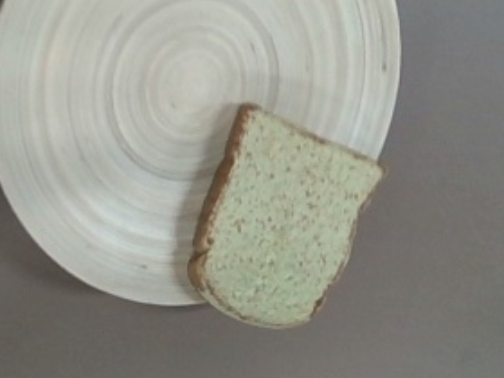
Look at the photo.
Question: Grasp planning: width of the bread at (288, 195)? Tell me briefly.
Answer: The real-world width of the bread at (288, 195) is close to 11 cm.

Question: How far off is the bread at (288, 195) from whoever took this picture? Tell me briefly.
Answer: The distance between the lens and the bread at (288, 195) is 50 cm.

